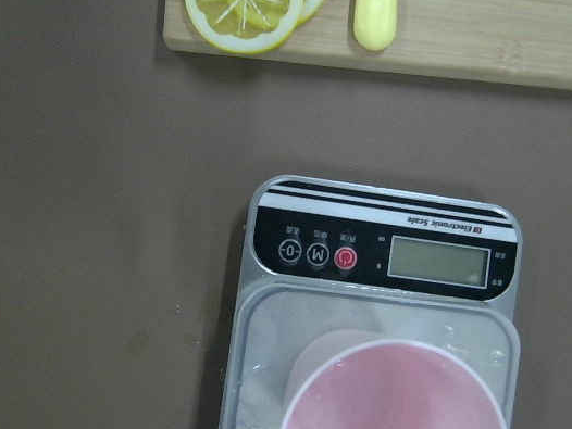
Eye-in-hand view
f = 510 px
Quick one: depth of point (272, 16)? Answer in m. Approximately 0.256 meters
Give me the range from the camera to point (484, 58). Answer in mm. Approximately 275 millimeters
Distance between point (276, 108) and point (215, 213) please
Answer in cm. Approximately 6.7 centimeters
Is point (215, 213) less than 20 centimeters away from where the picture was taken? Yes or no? No
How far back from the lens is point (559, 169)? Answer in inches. Approximately 11.6 inches
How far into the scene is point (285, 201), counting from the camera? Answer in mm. Approximately 258 millimeters
